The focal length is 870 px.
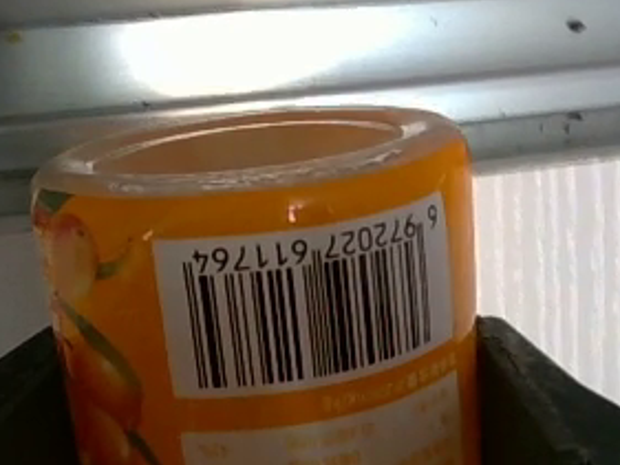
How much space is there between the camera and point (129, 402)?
0.345 feet

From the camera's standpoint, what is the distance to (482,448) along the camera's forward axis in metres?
0.127

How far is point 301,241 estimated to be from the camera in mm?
98

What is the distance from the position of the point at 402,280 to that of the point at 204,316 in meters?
0.024

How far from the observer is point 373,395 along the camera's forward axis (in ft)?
0.344

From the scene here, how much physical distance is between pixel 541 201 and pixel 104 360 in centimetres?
10.6

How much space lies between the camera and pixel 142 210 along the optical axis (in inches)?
3.84

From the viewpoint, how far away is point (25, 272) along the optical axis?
0.156 metres

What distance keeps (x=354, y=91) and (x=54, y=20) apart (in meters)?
0.059

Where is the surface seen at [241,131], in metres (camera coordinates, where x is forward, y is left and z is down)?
(0.138, 0.011, -0.016)

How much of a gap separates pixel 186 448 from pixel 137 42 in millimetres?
88

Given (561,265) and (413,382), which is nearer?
(413,382)

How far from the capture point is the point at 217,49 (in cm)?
16.8

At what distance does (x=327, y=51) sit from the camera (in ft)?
0.566

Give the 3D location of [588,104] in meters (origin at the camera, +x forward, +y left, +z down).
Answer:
(0.186, -0.060, -0.028)

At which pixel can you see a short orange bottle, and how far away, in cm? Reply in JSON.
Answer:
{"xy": [274, 448], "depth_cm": 10.2}

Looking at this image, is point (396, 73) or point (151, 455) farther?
point (396, 73)

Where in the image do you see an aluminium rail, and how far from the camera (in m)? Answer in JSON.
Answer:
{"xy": [561, 62], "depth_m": 0.184}
